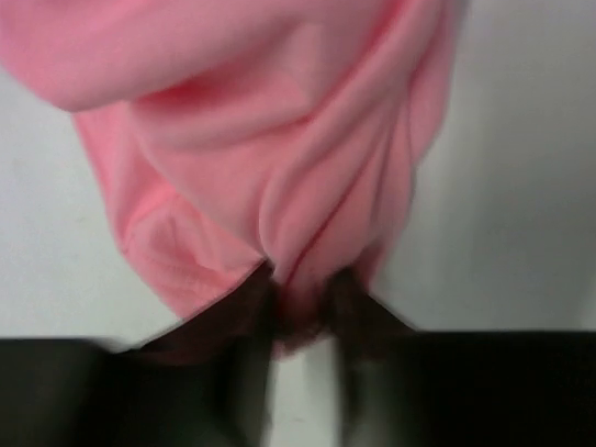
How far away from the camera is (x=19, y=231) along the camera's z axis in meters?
0.21

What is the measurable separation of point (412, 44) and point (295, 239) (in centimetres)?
6.2

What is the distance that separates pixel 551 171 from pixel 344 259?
0.215ft

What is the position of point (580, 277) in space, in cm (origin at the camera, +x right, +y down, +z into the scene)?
(8.8, 1.7, 13.0)

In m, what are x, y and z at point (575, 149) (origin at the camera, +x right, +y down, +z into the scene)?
(0.078, -0.021, 0.116)

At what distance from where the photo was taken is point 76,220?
195 millimetres

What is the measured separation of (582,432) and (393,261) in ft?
0.40

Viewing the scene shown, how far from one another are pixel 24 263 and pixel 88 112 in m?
0.10

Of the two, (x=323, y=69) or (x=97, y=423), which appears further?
(x=323, y=69)

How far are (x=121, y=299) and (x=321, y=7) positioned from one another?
0.16 m

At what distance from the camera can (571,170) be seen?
119 mm

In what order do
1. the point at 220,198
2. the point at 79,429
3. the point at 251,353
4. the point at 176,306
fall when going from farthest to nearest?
the point at 176,306, the point at 220,198, the point at 251,353, the point at 79,429

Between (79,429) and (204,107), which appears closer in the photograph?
(79,429)

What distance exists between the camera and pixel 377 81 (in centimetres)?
11.3

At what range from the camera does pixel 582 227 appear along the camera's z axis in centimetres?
12.4

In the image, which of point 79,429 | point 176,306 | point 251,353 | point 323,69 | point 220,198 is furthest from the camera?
point 176,306

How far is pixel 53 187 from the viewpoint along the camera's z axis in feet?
0.63

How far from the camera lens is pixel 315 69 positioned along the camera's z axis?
0.11 meters

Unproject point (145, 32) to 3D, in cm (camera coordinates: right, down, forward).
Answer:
(-4.0, -5.1, 11.4)

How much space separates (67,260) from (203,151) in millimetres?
116

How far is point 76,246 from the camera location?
0.20 meters

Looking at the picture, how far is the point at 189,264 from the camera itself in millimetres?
158

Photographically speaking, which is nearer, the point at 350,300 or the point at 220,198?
the point at 350,300
